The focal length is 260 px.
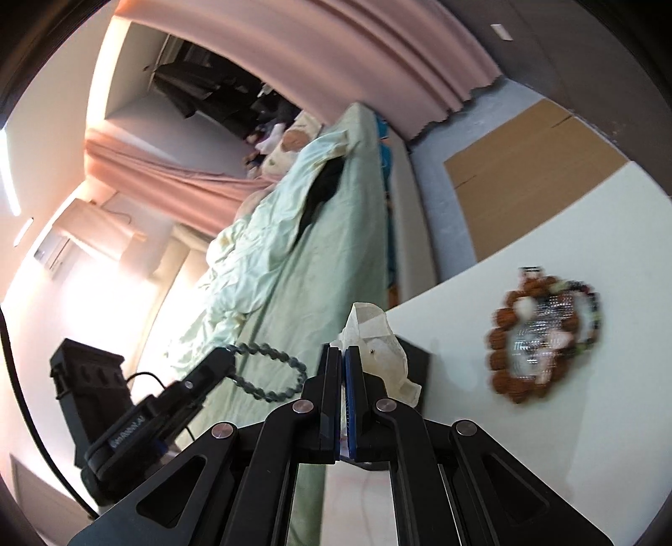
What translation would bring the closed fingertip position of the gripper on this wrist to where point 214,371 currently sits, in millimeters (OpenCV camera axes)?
(-89, 22, 32)

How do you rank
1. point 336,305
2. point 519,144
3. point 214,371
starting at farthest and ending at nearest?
1. point 519,144
2. point 336,305
3. point 214,371

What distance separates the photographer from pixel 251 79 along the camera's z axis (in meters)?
1.724

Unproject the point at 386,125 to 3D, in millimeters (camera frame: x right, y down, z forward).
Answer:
(259, -906, 1211)

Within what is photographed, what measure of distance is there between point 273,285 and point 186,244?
2015 mm

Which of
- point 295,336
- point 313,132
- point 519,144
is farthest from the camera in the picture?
point 313,132

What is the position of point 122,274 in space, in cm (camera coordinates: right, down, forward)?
(-188.7, -12.4, 165.3)

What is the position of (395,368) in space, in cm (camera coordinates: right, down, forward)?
(3.0, 4.3, 13.5)

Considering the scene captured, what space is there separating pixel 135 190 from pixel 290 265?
218.3 centimetres

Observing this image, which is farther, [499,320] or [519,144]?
[519,144]

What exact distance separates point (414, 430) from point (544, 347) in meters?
0.134

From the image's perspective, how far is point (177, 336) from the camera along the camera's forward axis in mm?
1222

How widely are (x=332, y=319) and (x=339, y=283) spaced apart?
0.239 ft

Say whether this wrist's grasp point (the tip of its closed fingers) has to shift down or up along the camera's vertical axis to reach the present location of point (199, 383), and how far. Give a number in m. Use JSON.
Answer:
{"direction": "down", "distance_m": 0.028}

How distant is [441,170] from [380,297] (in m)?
0.920

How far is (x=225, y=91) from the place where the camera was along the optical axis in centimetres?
155.0

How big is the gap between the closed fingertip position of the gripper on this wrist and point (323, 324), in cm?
29.5

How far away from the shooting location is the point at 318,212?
723 mm

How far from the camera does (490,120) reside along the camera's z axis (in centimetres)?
90.2

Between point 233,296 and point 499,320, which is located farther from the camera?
point 233,296

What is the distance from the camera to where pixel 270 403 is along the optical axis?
1.426 feet

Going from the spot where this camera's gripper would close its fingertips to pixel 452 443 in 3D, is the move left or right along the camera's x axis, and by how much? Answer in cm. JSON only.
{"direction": "right", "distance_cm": 3.3}

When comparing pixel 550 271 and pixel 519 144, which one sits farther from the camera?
pixel 519 144

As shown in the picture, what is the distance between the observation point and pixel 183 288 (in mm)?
2010

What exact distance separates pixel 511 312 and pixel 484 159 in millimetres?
1013

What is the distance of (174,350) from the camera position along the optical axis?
1171mm

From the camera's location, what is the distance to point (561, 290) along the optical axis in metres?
0.135
